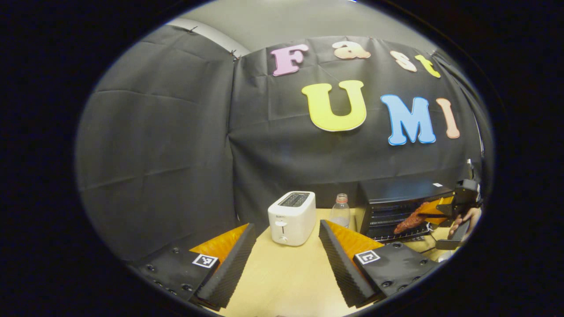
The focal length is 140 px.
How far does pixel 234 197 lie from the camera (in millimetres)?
907

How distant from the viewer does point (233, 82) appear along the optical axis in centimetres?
87.9

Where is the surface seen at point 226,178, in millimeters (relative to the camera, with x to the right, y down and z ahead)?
(-329, 116, 781)

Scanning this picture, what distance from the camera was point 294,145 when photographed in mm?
769

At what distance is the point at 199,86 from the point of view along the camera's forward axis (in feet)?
2.091

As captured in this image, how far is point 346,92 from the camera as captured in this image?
2.168 feet

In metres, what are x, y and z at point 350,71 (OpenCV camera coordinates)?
(0.425, -0.635, 0.635)

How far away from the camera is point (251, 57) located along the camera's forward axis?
88.5 cm

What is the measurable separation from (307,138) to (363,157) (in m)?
0.326

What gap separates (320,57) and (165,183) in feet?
4.131

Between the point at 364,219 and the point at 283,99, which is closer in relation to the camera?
the point at 364,219

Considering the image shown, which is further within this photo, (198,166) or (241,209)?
(241,209)

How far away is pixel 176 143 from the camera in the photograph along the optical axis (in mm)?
529

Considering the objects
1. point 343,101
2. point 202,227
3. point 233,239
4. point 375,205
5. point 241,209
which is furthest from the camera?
point 241,209

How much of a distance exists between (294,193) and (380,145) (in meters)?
0.537

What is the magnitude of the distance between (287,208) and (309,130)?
0.475 metres

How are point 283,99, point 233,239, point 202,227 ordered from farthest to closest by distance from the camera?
1. point 283,99
2. point 202,227
3. point 233,239

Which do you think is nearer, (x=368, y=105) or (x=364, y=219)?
(x=364, y=219)

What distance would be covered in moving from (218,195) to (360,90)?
1.050 m

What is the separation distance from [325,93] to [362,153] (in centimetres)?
43.3

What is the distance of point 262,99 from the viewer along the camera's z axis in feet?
2.733

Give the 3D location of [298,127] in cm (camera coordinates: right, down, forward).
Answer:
(8.5, -21.1, 75.2)

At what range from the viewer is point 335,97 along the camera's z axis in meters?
0.687
